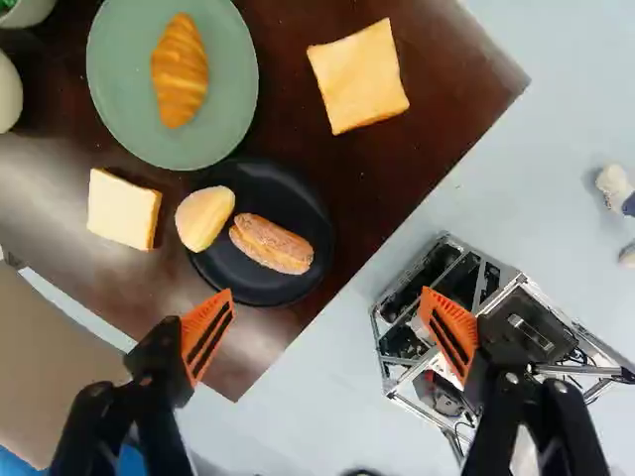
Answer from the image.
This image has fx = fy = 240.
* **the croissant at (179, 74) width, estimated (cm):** 8
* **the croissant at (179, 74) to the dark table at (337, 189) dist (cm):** 28
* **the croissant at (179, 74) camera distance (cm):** 33
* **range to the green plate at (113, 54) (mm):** 333
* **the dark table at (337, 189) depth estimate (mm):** 383
